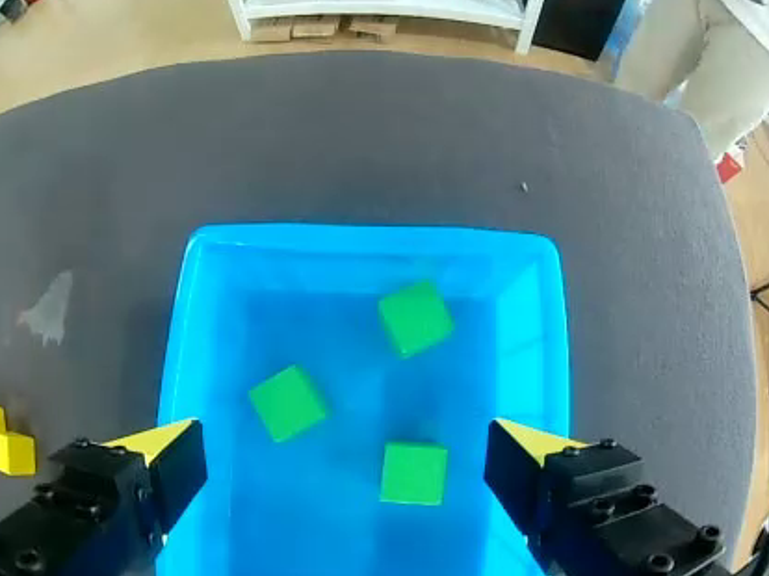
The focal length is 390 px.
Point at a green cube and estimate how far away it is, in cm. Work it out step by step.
Pixel: (286, 402)
Opposite edges: (272, 378), (304, 430)
Size in pixels = √((304 - 272)² + (430 - 378)²) = 61 px
Actual size ≈ 3.1 cm
Depth = focal length × actual size / size in pixels = 390 × 3.1 / 61 = 19.8 cm
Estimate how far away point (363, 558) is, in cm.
18.6
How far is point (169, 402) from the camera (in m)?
0.15
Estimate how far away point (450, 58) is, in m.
0.28
